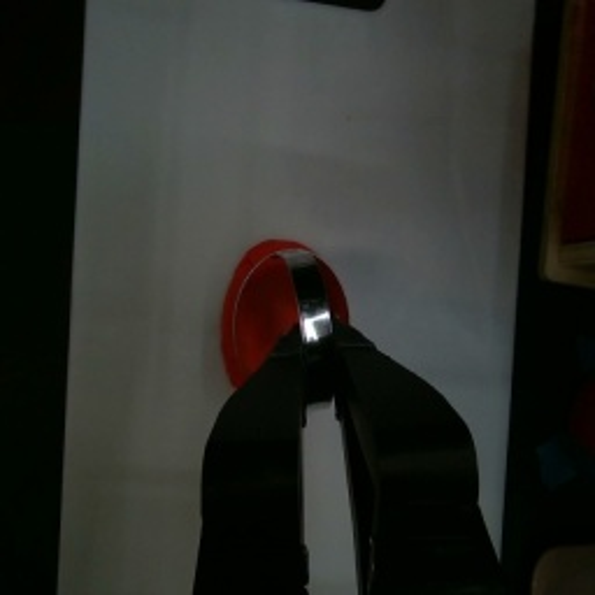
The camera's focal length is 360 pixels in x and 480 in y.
(1) From the spot at pixel (170, 105), how far is the spot at pixel (335, 115) in centimetres?
Solution: 10.0
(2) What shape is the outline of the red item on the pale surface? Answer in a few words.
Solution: Rounded, roughly oval
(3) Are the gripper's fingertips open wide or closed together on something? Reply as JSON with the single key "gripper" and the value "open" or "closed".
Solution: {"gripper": "closed"}
(4) how far away is the spot at pixel (80, 368) from the white board at (163, 210)
Give it in centimetres.
Solution: 8.5
(5) Tell me the distance from the viewpoint to the white board at (163, 210). Give it in centimetres.
Solution: 21.6
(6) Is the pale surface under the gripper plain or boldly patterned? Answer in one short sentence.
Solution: It is mostly plain, with only faint streaks and shading.
